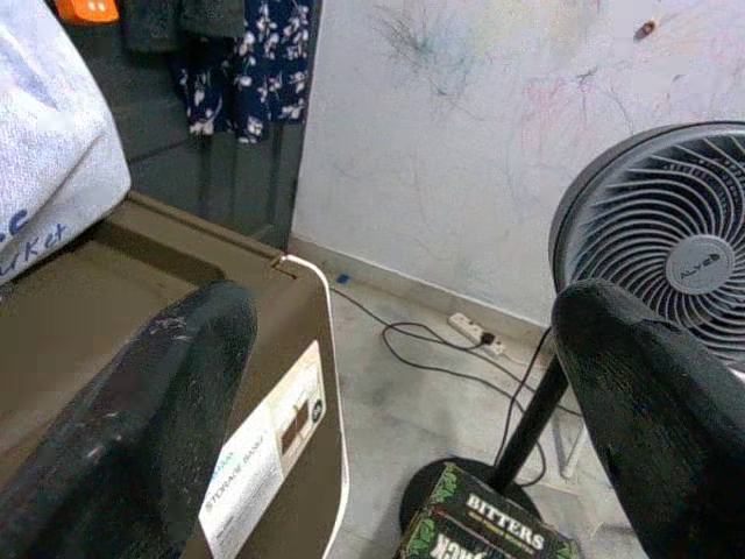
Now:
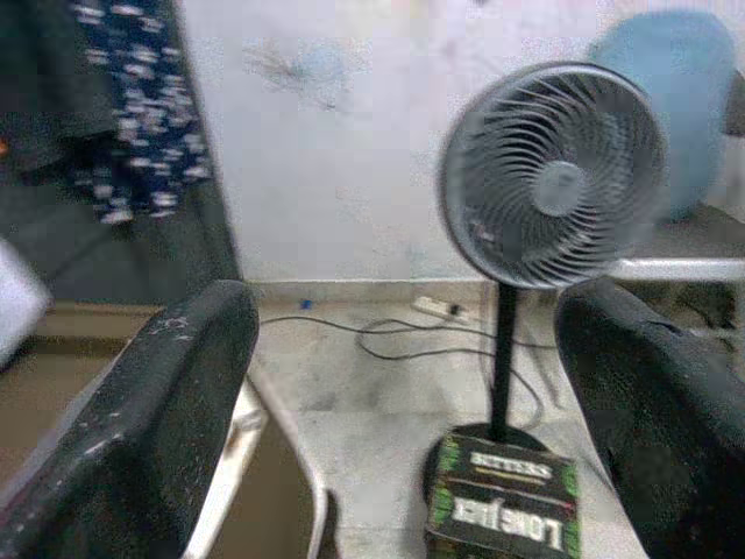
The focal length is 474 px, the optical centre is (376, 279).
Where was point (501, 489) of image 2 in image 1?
[487, 543]
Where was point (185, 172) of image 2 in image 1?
[284, 109]
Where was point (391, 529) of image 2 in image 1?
[358, 535]
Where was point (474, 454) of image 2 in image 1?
[472, 497]
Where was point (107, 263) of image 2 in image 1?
[176, 170]
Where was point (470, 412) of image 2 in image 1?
[470, 446]
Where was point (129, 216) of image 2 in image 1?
[211, 130]
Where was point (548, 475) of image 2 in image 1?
[540, 546]
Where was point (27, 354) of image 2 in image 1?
[91, 238]
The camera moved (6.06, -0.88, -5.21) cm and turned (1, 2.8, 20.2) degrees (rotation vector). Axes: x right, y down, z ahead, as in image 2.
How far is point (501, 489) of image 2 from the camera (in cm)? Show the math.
Same point in image 1: (487, 543)
Lens distortion: small
With the camera's turn undone = (487, 543) rotated by (-1, -2.8, -20.2) degrees = (549, 499)
Disparity in x = 549 − 501 = 48 px
Pixels from centre = 549 − 376 = 173 px
Depth = (focal length × move right − pixels from centre × move ahead) / disparity = (474 × 6.06 − 173 × (-5.21)) / 48 = (2872.44 − (-901.33)) / 48 = 3773.77 / 48 = 78.6 cm
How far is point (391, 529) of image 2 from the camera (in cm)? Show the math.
Same point in image 1: (358, 535)
Lens distortion: small
With the camera's turn undone = (358, 535) rotated by (-1, -2.8, -20.2) degrees = (427, 540)
Disparity in x = 427 − 391 = 36 px
Pixels from centre = 427 − 376 = 51 px
Depth = (focal length × move right − pixels from centre × move ahead) / disparity = (474 × 6.06 − 51 × (-5.21)) / 36 = (2872.44 − (-265.71)) / 36 = 3138.15 / 36 = 87.2 cm
